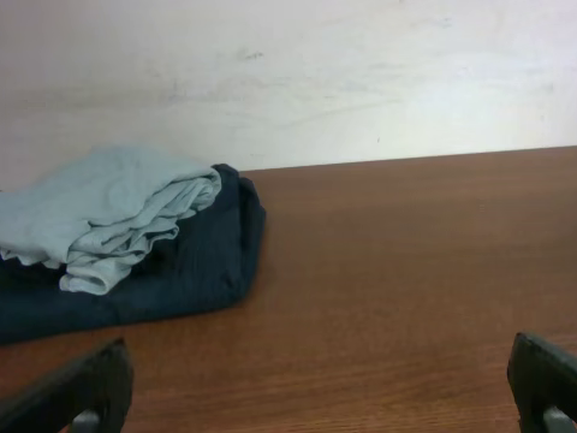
Q1. How far back from the lens is pixel x=323, y=200 in cm? Just the number.
A1. 52.2

Q2. How far back from the lens is pixel x=546, y=397 in cm? Just the number.
A2. 7.6

Q3. How far back from the lens is pixel x=564, y=114 in cm? Just the number.
A3. 57.9

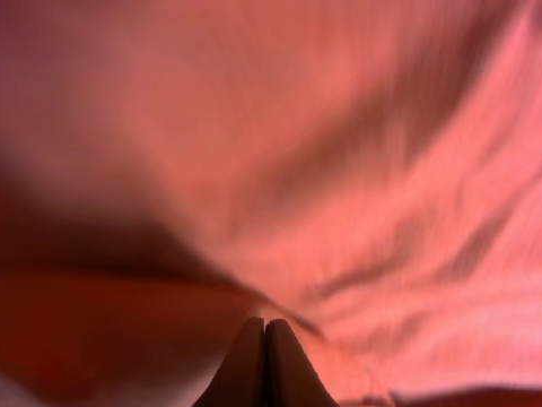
Q4. How far back from the lens is pixel x=285, y=302 in cm? Just the number.
A4. 11.3

Q5. How far back from the lens is pixel x=312, y=242 in cm? Just the number.
A5. 10.0

Q6. How far back from the lens is pixel x=250, y=80 in cm? Just the number.
A6. 7.6

